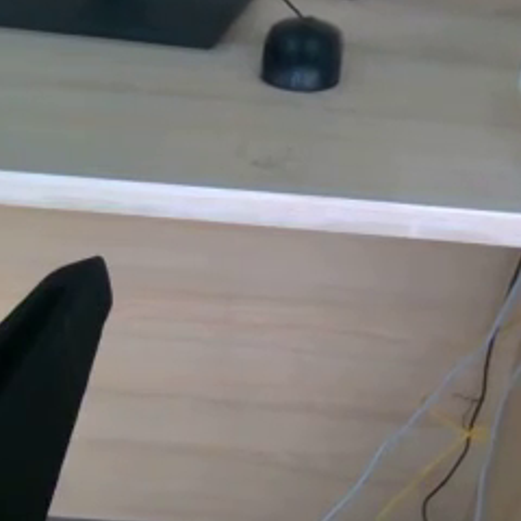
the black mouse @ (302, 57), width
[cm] About 4.7 centimetres.
